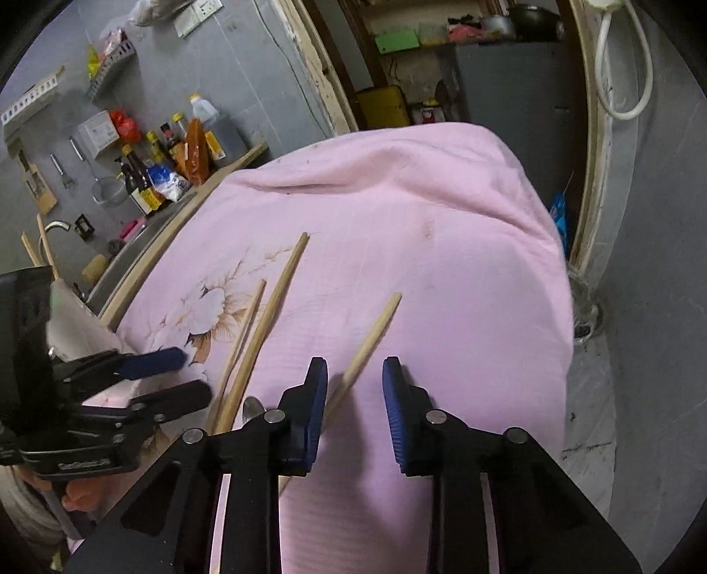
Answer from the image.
- The paired sticks located at (274, 309) — depth? In metres, please.
- 0.188 meters
- depth from camera for the single chopstick located at (376, 331)
In metres, please.
- 0.141 meters
- Work out how far pixel (400, 217) is from the camera's viewpoint. In metres, please.
- 0.201 meters
- whats closer to the camera pixel (527, 107) or pixel (513, 225)
- Pixel (513, 225)
- The paired sticks located at (274, 309) and the single chopstick located at (376, 331): distance? In metres, please.
- 0.083 meters
